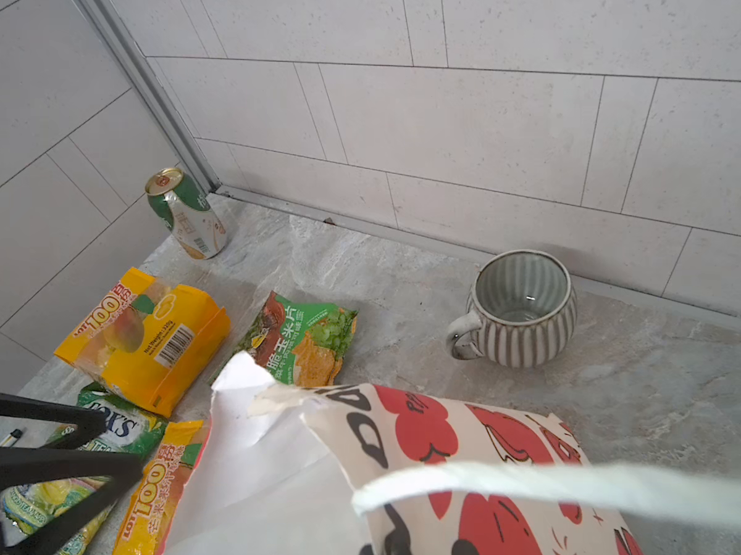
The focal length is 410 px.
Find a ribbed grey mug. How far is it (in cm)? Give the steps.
Position in the image: (514, 327)
Edge pixels: (505, 365), (521, 250)
Size in pixels = sqrt((521 - 505)**2 + (365 - 250)**2) = 116 px
Real size ~ 10.9 cm
Distance from the camera = focal length * real size / size in pixels = 410 * 10.9 / 116 = 38.5 cm
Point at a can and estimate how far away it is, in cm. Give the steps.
Position in the image: (176, 197)
Edge pixels: (167, 228), (207, 198)
Size in pixels = sqrt((207 - 167)**2 + (228 - 198)**2) = 50 px
Real size ~ 6.5 cm
Distance from the camera = focal length * real size / size in pixels = 410 * 6.5 / 50 = 53.3 cm
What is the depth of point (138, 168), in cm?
67.7
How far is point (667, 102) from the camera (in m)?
0.319
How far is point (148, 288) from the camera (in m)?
0.513
